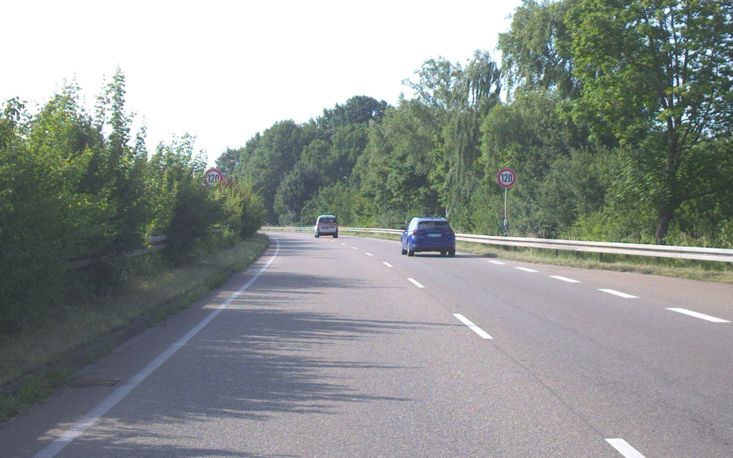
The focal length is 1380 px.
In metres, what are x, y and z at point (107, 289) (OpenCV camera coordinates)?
(-3.64, 0.85, 19.49)

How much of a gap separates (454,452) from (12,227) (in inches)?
223

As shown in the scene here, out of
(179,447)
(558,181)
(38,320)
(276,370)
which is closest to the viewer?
(179,447)

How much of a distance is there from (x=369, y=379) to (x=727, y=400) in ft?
10.7

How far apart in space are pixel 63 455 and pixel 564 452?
10.6ft

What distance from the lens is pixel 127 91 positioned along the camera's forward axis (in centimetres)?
2168

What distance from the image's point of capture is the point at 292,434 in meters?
9.61

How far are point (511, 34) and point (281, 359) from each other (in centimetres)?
5054

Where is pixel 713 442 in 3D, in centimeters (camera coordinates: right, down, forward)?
(241, 147, 959)

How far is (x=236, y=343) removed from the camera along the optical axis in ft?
53.9

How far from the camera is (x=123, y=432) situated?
9764 mm

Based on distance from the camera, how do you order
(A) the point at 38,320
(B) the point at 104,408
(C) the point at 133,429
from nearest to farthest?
1. (C) the point at 133,429
2. (B) the point at 104,408
3. (A) the point at 38,320

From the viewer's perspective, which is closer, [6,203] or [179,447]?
[179,447]

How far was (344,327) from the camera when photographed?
18.9m

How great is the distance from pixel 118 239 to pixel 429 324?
4.44 meters

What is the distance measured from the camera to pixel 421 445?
932cm

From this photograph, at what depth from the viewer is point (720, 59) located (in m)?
42.3

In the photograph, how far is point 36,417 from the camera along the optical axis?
10421 millimetres

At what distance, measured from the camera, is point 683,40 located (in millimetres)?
41014

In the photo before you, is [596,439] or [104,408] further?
[104,408]

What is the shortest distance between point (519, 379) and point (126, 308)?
725cm

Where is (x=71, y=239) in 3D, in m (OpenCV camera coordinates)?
(-3.34, 0.12, 15.70)

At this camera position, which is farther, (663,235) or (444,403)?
(663,235)
